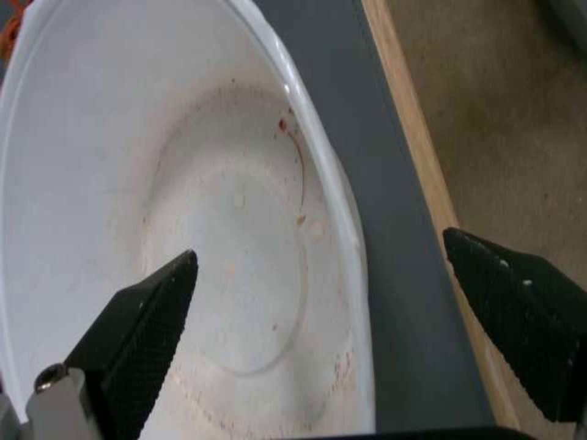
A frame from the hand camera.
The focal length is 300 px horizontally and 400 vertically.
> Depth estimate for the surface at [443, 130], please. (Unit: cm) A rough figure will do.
83 cm
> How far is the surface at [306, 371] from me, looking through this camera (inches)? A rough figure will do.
9 in
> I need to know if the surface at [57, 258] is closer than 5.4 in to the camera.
no
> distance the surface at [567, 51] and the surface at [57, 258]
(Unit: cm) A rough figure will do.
99 cm
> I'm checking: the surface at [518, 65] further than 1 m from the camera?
no
